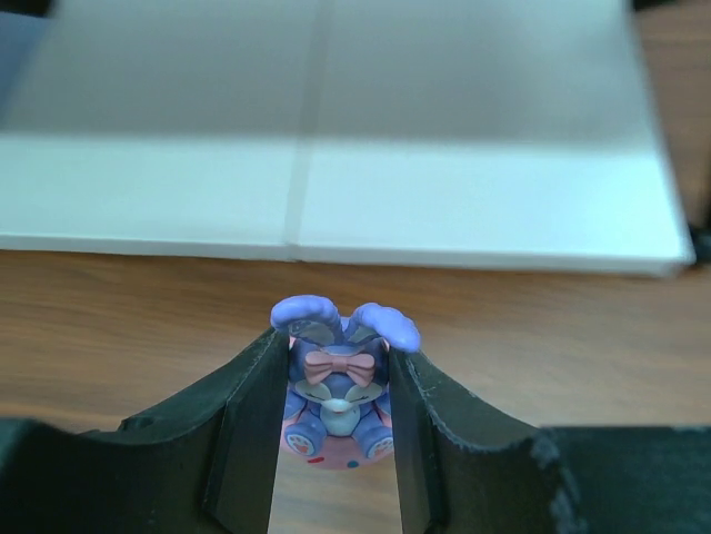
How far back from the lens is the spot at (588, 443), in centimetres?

about 3.3cm

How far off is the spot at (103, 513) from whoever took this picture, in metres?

about 0.043m

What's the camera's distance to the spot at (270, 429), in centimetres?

about 10.9cm

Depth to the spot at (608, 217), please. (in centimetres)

about 25.5cm

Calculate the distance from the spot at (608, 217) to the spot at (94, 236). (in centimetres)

about 31.6cm

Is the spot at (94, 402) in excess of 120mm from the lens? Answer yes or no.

yes

